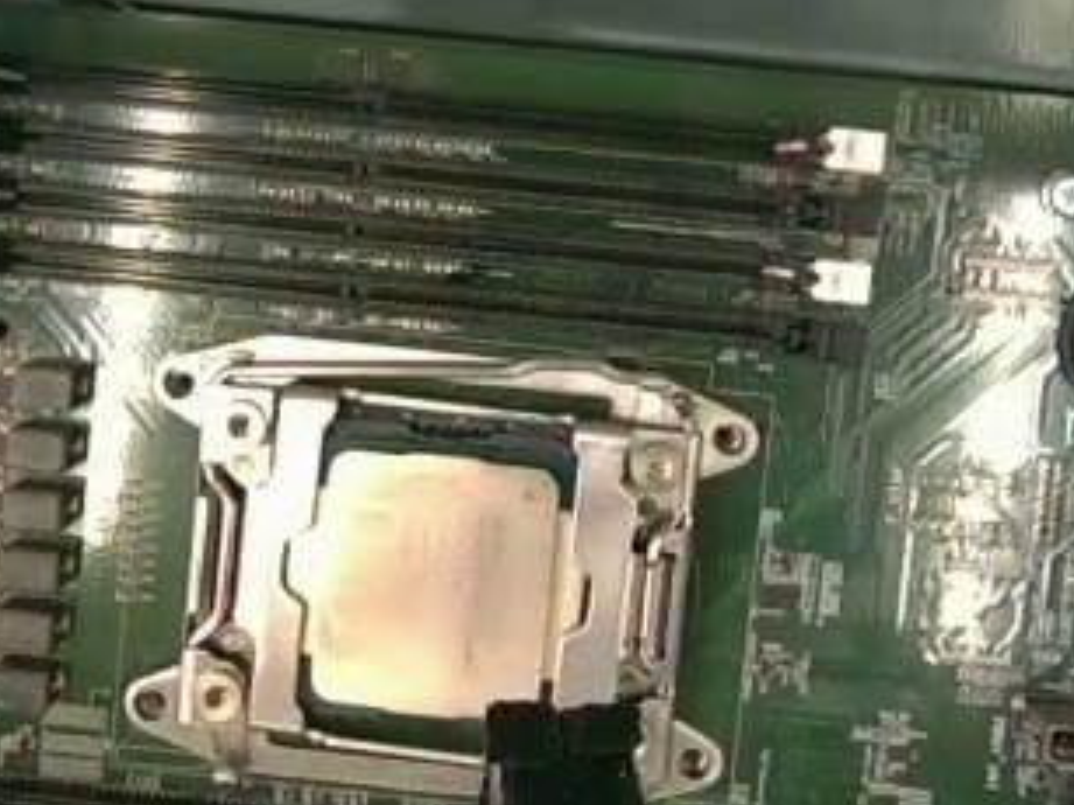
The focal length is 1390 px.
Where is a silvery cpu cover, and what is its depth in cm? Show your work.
Position in the image: (645, 565)
Edge pixels: (425, 788), (459, 352)
Apparent size = √((459 − 425)² + (788 − 352)²) = 437 px
True size ≈ 7.5 cm
Distance = focal length × true size / apparent size = 1390 × 7.5 / 437 = 23.9 cm
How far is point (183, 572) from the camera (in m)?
0.24
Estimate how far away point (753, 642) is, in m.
0.24
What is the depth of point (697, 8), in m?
0.19
